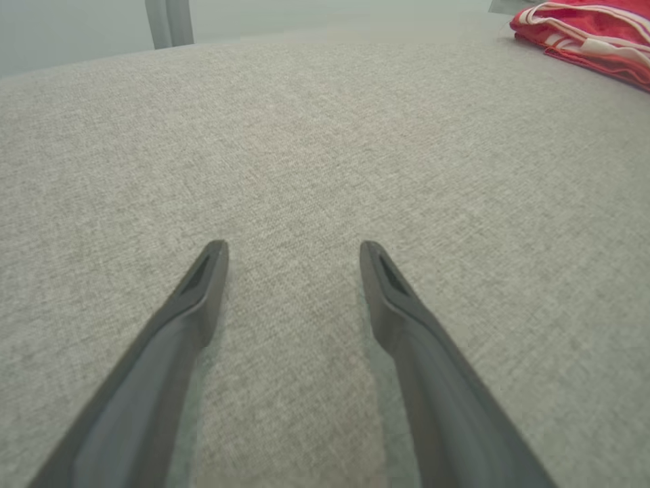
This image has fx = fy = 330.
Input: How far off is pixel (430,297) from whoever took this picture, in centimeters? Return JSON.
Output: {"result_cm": 11.4}
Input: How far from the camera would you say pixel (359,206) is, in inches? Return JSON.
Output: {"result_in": 5.3}
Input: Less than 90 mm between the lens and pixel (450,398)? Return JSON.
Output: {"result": true}
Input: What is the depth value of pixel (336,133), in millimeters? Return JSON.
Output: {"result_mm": 171}
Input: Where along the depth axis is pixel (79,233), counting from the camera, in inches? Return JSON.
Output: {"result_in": 4.1}
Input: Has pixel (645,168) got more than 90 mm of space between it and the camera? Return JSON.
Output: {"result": true}
